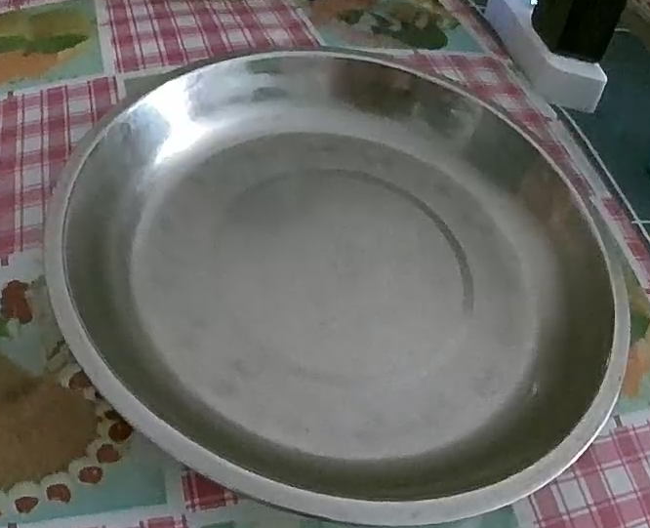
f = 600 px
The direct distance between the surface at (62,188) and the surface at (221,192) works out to 7.3 cm.
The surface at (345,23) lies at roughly 38.0 cm from the camera.
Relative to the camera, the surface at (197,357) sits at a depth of 21.5 cm.
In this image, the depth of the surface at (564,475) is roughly 21.0 cm.
